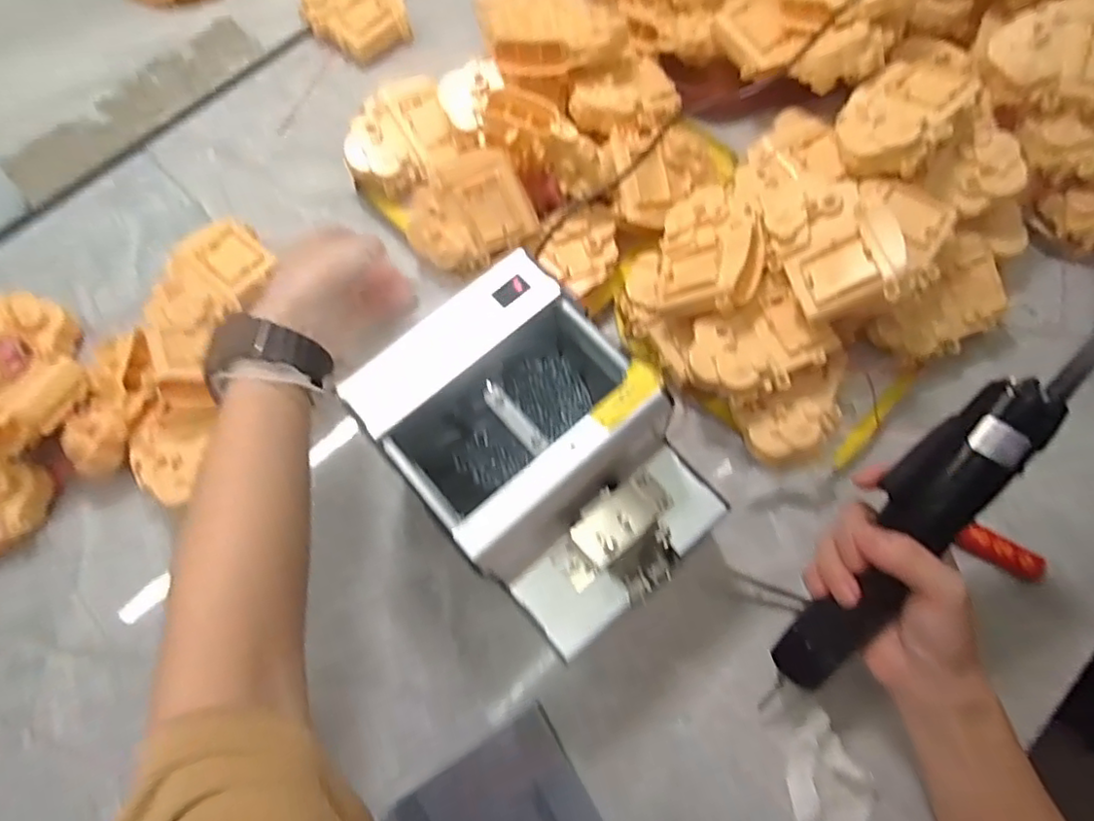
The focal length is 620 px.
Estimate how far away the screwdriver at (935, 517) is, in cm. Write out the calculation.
Edge pixels: (1037, 380), (778, 679)
Physical size across the view ≈ 21.6 cm
Size in the image = √((1037 − 778)² + (679 − 380)²) = 396 px
Depth = focal length × physical size ÷ size in the image = 620 × 21.6 ÷ 396 = 33.8 cm
